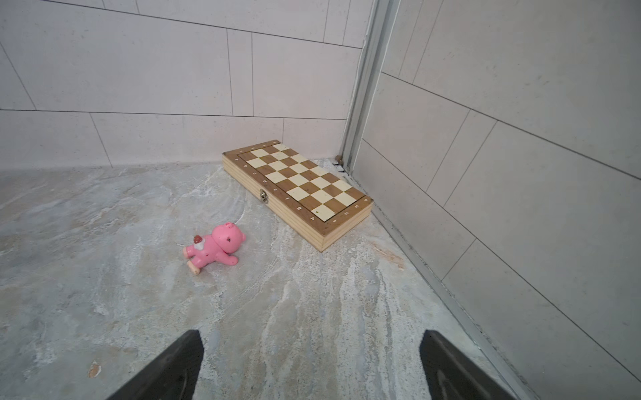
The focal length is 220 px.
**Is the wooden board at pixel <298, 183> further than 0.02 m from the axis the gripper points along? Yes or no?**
Yes

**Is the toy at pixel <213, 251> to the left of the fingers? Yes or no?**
Yes

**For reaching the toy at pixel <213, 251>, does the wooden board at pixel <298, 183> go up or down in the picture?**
Down

